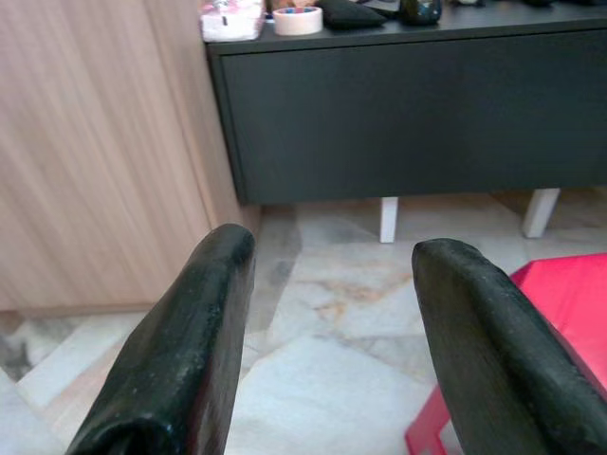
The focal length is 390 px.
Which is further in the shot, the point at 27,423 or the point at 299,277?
the point at 299,277

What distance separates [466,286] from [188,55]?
2.108 ft

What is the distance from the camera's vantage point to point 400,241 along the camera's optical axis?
1079mm

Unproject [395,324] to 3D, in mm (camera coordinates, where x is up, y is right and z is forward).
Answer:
(-222, 194, 860)

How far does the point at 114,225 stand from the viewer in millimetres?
711

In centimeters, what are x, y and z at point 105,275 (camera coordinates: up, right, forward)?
(-10.3, -41.9, 78.8)

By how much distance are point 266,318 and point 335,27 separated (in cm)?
63.5

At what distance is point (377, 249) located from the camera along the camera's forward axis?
41.58 inches

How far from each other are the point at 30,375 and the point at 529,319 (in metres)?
1.013

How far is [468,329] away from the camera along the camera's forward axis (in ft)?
0.242

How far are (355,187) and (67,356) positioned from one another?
0.736 meters

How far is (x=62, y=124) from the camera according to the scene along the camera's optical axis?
591mm

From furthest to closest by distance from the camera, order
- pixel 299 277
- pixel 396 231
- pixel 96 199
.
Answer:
1. pixel 396 231
2. pixel 299 277
3. pixel 96 199

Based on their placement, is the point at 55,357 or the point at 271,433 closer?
the point at 271,433

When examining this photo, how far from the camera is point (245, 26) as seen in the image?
0.671 metres

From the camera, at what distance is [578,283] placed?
351mm

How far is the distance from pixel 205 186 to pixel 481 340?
639 millimetres

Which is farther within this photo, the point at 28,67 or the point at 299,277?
the point at 299,277

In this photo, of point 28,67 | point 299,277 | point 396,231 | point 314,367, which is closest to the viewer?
point 28,67

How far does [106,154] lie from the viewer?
62.3 cm

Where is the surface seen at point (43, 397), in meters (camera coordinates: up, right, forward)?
(-0.346, -0.533, 0.764)

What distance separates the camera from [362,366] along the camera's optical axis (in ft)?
2.576

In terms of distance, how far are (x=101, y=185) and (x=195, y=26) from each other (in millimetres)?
317
